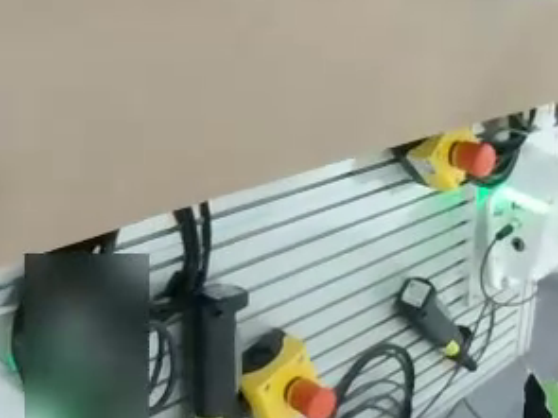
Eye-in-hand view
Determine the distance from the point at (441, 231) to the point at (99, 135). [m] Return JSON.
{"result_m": 0.587}

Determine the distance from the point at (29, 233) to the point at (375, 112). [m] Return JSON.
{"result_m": 0.292}

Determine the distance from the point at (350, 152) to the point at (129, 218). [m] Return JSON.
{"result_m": 0.197}

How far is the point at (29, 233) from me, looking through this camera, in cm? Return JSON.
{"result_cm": 38.0}

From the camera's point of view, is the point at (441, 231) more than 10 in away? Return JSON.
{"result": true}

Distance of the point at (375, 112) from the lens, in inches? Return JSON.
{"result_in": 21.5}

